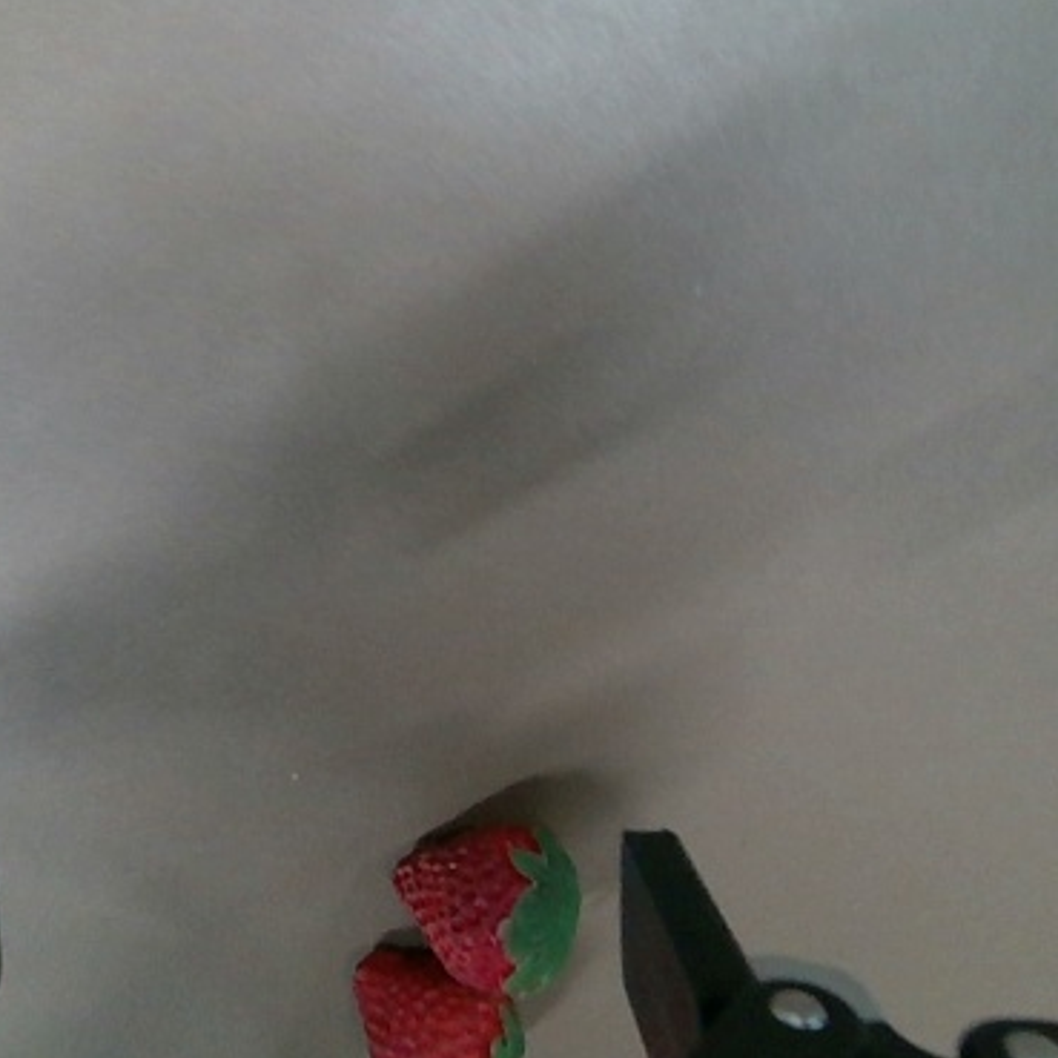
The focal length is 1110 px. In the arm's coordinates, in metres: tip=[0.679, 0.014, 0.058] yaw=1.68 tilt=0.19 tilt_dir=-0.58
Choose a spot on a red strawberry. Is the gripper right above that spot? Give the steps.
Red strawberry: pixel (442, 1036)
Going straight down, the gripper lands at: (362, 668)
Offset right in the picture ≈ 0.017 m
Offset up in the picture ≈ -0.071 m
Picture right, in the arm's axes = (cos(yaw), sin(yaw)) = (cos(1.68), sin(1.68)) = (-0.109, 0.994)
Picture up, in the arm's axes = (-sin(yaw), cos(yaw)) = (-0.994, -0.109)
Move = offset right × picture right + offset up × picture up = 0.017 × (-0.109, 0.994) + (-0.071) × (-0.994, -0.109) = (0.069, 0.025) m
Target = tip + move = (0.679, 0.014) + (0.069, 0.025) = (0.748, 0.039) m
Length of the move = √(0.069² + 0.025²) = 0.073 m
Lined up (within 0.02 m)? 0.073 ≥ 0.02, so no
